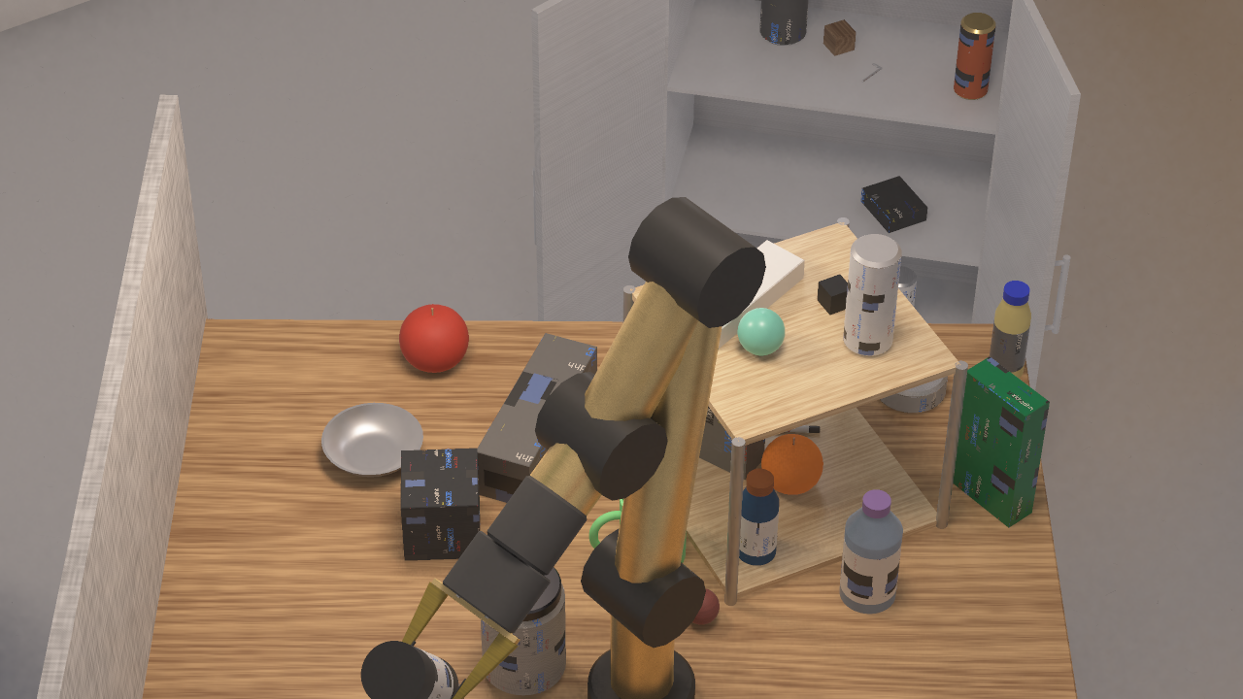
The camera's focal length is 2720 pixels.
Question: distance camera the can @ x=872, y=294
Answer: Roughly 283 cm

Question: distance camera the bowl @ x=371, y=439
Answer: Roughly 315 cm

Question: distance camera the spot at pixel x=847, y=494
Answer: Roughly 308 cm

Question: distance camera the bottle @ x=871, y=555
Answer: Roughly 290 cm

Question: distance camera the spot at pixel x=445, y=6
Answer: Roughly 529 cm

